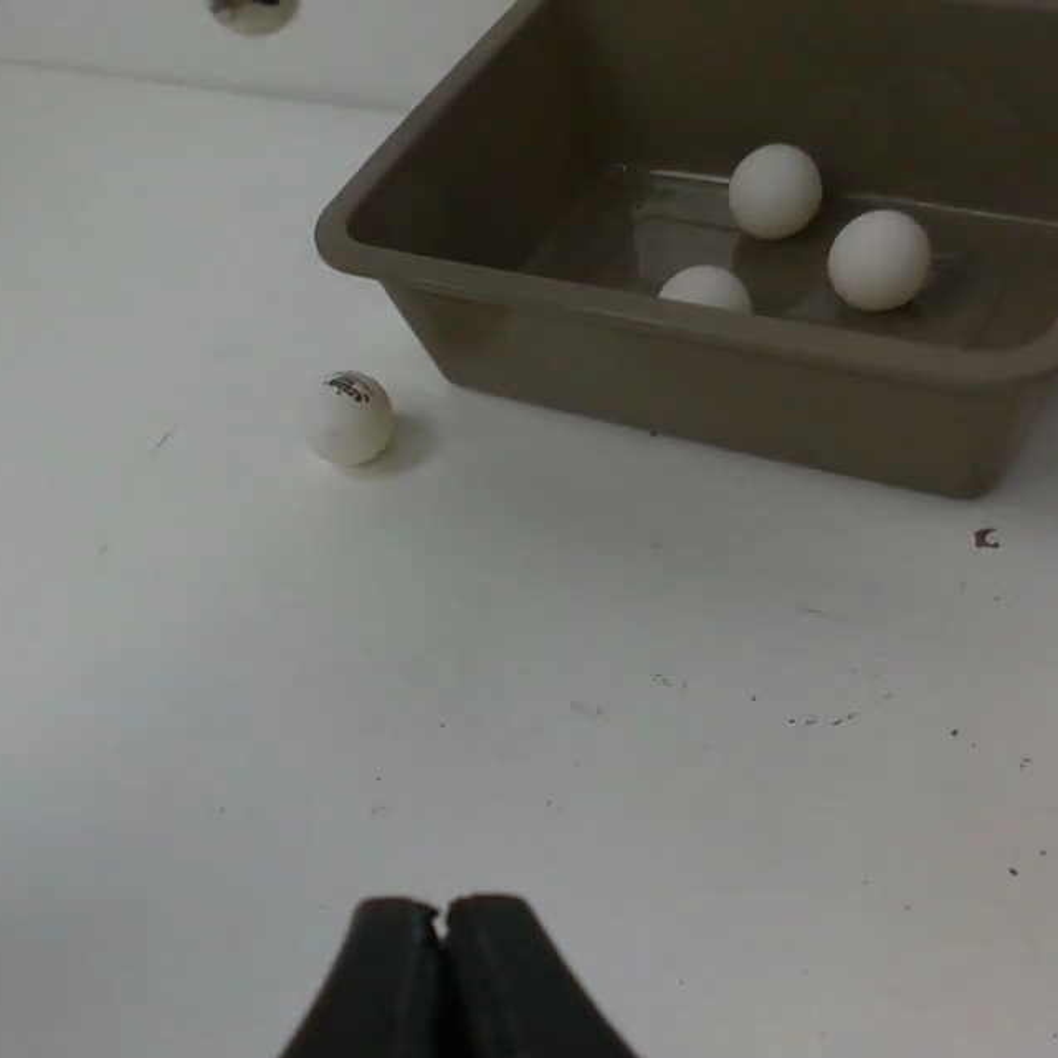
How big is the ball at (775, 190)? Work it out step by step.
Physical span ≈ 4.0 cm
Edge pixels: (730, 209), (819, 173)
Span in the image = √((819 - 730)² + (209 - 173)²) = 96 px
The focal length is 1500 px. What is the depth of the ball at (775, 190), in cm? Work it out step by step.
Distance = focal length × physical span / span in the image = 1500 × 4.0 / 96 = 62.5 cm
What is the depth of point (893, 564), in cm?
54.5
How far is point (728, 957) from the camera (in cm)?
46.3
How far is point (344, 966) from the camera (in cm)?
10.0
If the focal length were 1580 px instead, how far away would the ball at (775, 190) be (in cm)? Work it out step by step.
Distance = focal length × physical span / span in the image = 1580 × 4.0 / 96 = 65.8 cm
